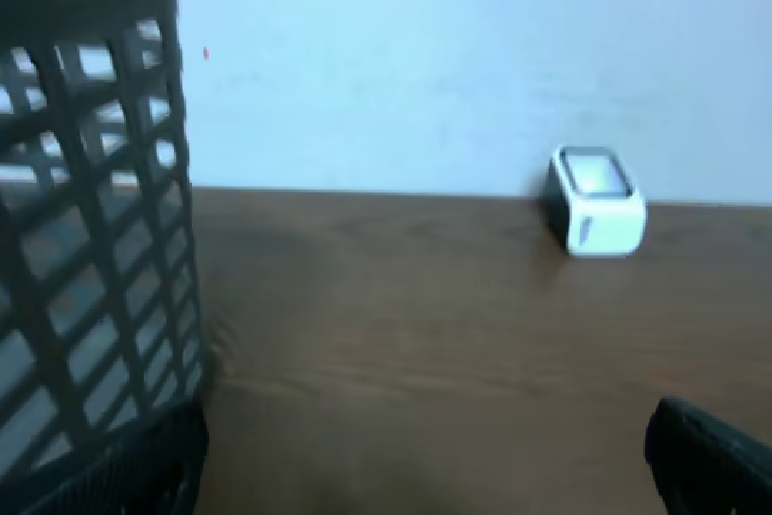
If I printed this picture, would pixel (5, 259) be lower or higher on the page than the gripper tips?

higher

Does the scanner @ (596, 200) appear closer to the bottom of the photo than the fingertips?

no

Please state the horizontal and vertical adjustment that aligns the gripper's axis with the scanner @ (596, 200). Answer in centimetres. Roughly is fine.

18 cm right and 9 cm down

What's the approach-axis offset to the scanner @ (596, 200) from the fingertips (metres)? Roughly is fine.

0.39 m

